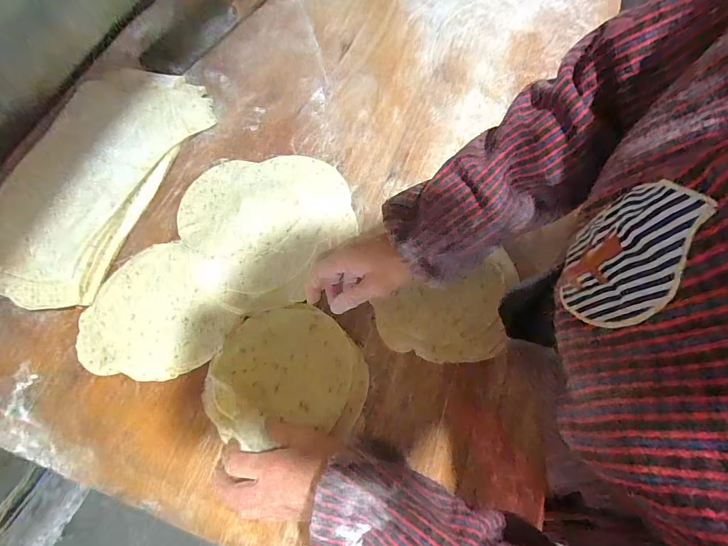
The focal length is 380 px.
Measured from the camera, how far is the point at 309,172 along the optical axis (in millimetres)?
539

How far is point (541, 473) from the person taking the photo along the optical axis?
385mm

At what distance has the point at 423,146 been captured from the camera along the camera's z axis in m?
0.560

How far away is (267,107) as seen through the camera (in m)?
0.606

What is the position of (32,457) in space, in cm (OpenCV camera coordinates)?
(-34.4, 19.1, 39.6)

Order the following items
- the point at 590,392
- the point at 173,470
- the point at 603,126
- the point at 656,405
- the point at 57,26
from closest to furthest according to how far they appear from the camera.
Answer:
the point at 656,405 → the point at 590,392 → the point at 603,126 → the point at 173,470 → the point at 57,26

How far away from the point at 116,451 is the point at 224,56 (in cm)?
59.3

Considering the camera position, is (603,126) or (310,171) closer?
(603,126)

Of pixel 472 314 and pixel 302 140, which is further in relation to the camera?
pixel 302 140

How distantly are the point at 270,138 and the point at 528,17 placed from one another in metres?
0.505

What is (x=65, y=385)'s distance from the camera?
422mm

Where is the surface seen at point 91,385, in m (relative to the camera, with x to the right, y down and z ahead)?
(-0.302, 0.125, 0.423)

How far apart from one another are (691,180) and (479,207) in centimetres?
18.9

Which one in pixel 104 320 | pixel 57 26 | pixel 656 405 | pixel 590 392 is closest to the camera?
pixel 656 405

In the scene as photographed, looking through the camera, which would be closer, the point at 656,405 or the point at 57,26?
the point at 656,405

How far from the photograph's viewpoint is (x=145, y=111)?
52.7cm

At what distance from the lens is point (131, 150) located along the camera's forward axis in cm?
50.9

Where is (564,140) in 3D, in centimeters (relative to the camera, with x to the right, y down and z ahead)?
(17.0, -11.2, 32.4)

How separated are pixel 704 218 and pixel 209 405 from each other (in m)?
0.420

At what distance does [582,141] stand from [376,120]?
33.8 centimetres

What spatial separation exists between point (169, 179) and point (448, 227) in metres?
0.413

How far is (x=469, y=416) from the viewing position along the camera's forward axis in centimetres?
41.1

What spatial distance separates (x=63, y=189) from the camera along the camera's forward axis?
47.9 cm
